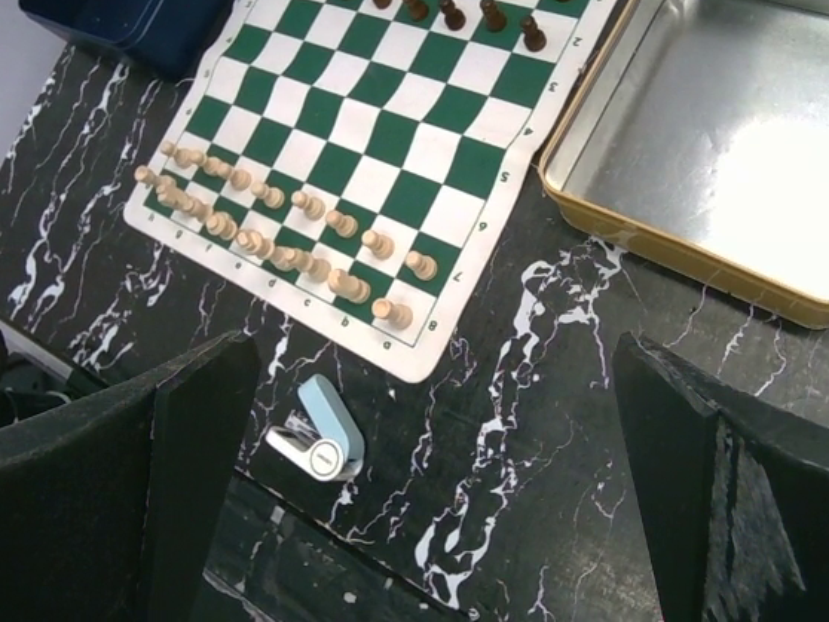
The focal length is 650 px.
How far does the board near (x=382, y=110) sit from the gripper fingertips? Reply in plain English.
371 mm from the fingertips.
